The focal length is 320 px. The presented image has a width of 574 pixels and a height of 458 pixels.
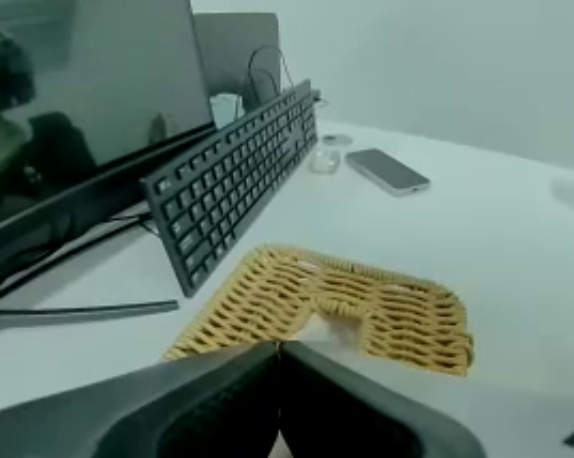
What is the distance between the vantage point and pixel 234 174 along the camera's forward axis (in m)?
0.352

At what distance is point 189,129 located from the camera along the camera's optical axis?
1.055 feet

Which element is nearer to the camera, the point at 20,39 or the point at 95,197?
the point at 20,39

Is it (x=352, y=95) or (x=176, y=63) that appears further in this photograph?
(x=352, y=95)

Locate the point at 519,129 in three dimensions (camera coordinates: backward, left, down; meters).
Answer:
(-0.554, -0.469, -0.186)

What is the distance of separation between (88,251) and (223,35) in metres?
0.365

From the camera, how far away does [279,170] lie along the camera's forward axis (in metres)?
0.471

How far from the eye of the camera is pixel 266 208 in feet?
1.422

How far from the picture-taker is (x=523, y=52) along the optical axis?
477 mm

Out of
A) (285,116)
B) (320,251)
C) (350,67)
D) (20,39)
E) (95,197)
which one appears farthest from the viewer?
(350,67)

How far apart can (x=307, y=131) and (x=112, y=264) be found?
1.304 feet

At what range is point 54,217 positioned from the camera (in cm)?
22.3

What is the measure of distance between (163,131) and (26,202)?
0.143 meters

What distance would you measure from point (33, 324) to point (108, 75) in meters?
0.240

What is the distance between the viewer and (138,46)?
0.804 ft

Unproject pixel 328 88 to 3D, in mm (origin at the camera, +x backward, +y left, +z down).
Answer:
(-729, -104, -336)

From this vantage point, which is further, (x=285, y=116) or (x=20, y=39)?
(x=285, y=116)

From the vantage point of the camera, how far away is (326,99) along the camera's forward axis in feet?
2.459

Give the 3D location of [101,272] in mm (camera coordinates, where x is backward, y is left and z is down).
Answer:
(-326, 202, 53)

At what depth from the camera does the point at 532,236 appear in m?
0.365

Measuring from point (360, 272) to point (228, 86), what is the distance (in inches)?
15.73

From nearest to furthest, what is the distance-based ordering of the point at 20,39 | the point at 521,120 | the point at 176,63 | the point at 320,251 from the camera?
the point at 20,39, the point at 176,63, the point at 320,251, the point at 521,120

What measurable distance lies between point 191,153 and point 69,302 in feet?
0.647
